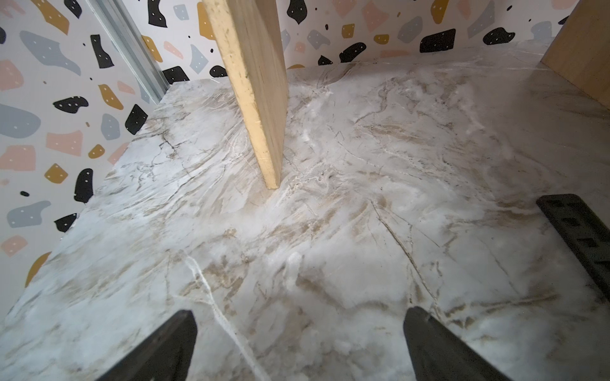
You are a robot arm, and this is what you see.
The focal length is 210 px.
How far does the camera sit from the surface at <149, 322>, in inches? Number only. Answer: 6.7
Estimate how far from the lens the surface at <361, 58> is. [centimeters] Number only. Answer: 39.2
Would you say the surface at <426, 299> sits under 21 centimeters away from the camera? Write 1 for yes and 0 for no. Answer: 1
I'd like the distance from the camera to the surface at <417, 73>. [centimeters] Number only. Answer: 33.1
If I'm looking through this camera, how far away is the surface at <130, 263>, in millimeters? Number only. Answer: 202
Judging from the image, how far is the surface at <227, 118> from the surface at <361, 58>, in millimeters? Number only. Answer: 266
